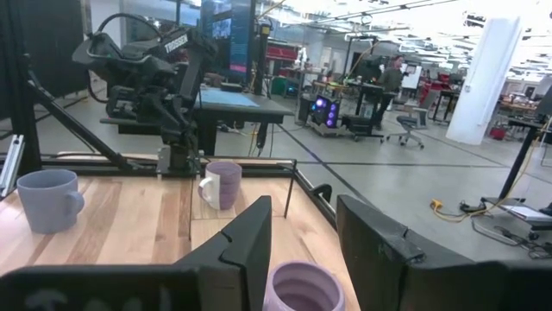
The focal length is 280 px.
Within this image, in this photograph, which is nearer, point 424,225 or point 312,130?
point 424,225

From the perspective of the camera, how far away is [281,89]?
17.231 ft

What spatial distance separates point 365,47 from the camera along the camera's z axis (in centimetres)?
531.1

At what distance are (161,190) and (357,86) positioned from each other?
439.0 cm

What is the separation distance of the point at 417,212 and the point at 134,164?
8.321 feet

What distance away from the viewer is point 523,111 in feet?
16.717

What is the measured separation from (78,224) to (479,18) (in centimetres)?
657.9

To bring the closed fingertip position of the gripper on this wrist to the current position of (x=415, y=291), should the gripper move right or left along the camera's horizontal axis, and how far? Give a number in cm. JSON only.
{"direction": "right", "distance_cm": 1.7}

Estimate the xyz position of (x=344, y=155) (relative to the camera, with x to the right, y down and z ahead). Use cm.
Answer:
(94.2, -3.0, 389.3)

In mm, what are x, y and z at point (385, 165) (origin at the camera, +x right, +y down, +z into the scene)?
(1447, 109, 3700)

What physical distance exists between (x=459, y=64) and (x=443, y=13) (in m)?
1.007

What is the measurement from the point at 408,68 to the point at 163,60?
563.1cm

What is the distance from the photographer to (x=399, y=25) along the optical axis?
5238 millimetres

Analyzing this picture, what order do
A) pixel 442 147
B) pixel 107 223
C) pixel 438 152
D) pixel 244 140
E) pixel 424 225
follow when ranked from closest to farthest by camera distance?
pixel 107 223
pixel 424 225
pixel 244 140
pixel 438 152
pixel 442 147

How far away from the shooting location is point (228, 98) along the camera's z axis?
4.460ft

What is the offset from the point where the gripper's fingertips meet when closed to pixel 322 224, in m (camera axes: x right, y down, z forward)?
(0.099, 0.143, 0.567)

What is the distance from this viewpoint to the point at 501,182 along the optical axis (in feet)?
12.098

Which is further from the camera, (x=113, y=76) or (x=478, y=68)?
(x=478, y=68)

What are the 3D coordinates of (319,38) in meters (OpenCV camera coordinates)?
(0.798, -2.216, 5.206)

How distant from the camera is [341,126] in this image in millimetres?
4758

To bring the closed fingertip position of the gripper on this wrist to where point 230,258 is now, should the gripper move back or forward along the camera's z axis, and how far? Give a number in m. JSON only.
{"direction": "back", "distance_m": 0.049}

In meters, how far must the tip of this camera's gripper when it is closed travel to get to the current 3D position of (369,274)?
0.039

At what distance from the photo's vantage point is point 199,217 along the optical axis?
0.629 metres

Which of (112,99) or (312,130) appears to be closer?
(112,99)

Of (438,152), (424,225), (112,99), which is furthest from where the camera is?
(438,152)

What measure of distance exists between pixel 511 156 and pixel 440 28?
2635 mm

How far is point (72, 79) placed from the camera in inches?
153.94
